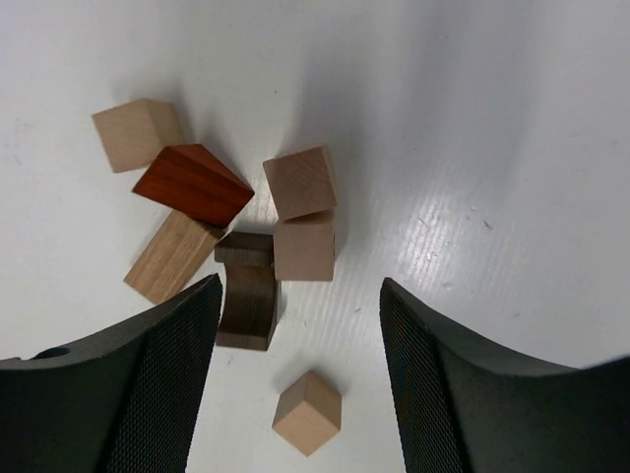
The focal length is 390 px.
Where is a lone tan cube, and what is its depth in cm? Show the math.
Position in the image: (307, 412)
Opposite edges: (284, 438), (335, 387)
Size in the image = sqrt((335 - 284)^2 + (438 - 387)^2) = 72 px
True size: about 4.2 cm
Depth = focal length * true size / size in the image = 390 * 4.2 / 72 = 22.8 cm
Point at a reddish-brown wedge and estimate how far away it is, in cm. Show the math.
Position in the image: (194, 184)
Opposite edges: (179, 210), (217, 159)
Size in the image = sqrt((217 - 179)^2 + (210 - 159)^2) = 64 px
True size: about 3.4 cm
Depth = focal length * true size / size in the image = 390 * 3.4 / 64 = 20.7 cm
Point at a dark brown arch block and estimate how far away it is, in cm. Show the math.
Position in the image: (248, 290)
Opposite edges: (246, 232), (249, 349)
Size in the image = sqrt((249 - 246)^2 + (349 - 232)^2) = 117 px
True size: about 6.4 cm
Depth = focal length * true size / size in the image = 390 * 6.4 / 117 = 21.3 cm
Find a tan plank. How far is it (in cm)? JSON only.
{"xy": [171, 256], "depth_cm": 21.8}
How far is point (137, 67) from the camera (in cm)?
20.5
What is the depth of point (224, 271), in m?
0.233
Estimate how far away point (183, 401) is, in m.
0.110
